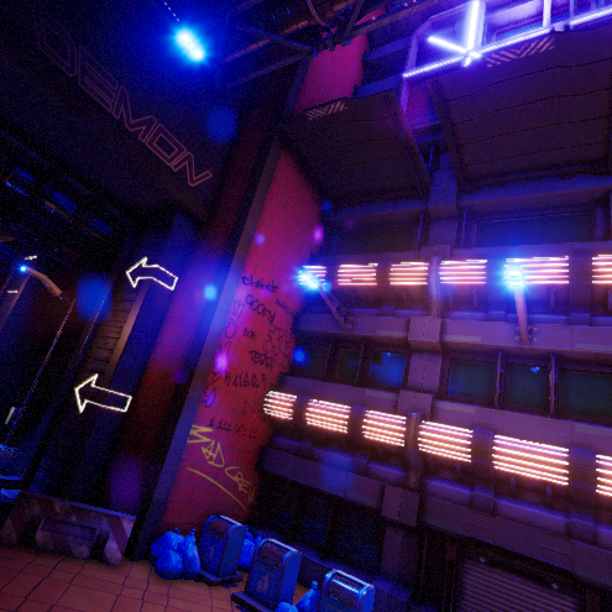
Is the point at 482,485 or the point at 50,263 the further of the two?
the point at 50,263

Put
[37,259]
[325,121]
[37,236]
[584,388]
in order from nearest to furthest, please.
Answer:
[584,388] < [325,121] < [37,236] < [37,259]

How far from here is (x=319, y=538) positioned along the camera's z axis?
11.8m

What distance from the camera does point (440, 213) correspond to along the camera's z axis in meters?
13.5

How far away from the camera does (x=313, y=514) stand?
12.1 m

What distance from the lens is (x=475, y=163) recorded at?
12524mm

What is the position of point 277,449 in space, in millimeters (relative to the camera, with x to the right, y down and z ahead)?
(-973, 4629, 13041)

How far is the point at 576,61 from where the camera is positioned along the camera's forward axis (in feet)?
29.8

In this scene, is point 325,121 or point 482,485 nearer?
point 482,485

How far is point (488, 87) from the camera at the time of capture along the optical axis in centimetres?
1007

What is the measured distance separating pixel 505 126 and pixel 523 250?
345 centimetres

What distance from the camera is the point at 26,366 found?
14815 millimetres

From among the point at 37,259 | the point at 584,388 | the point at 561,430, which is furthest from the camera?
the point at 37,259

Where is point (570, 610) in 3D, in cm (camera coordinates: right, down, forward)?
(535, 618, 880)

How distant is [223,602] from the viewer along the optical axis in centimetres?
825

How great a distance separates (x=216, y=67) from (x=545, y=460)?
14.1 metres

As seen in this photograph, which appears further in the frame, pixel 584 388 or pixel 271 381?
pixel 271 381

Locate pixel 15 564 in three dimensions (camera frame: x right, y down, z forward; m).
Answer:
(-5.32, 4.70, 7.04)

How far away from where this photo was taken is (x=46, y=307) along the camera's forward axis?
16.1m

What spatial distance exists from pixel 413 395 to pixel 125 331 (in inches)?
329

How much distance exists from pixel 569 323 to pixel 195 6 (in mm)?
15157

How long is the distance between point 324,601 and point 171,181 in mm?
11111

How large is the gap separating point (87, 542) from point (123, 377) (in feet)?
13.2
